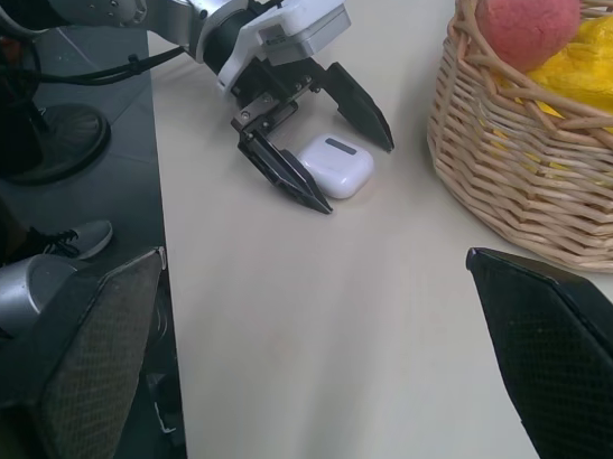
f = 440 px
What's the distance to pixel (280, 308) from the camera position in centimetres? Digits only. 26.1
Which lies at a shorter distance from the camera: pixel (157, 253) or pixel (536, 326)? pixel (536, 326)
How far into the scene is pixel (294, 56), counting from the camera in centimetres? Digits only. 25.4
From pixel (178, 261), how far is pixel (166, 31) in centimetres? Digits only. 15.5
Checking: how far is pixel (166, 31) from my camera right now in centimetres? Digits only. 29.2
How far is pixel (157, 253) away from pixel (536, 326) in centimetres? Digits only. 7.9
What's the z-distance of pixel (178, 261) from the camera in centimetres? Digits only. 28.3
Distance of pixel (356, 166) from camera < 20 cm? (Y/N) N
